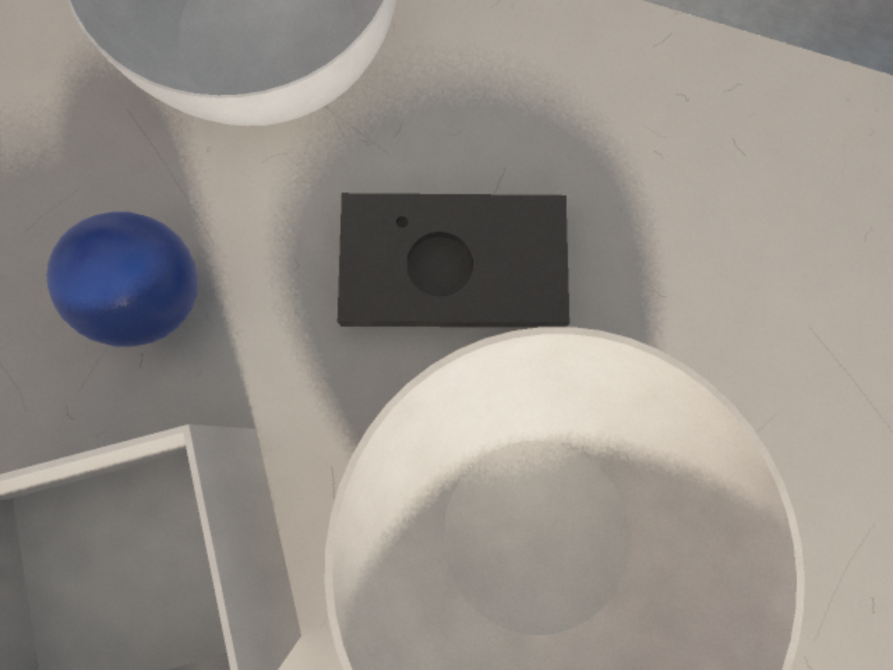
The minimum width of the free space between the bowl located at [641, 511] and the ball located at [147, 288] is 4 in.
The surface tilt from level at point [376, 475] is 64 degrees.
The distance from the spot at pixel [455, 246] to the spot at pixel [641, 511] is 6 in.
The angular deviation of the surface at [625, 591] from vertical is 46 degrees.
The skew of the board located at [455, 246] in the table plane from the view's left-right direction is 0 degrees.
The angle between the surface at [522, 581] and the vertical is 90 degrees.
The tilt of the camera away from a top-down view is 9 degrees.
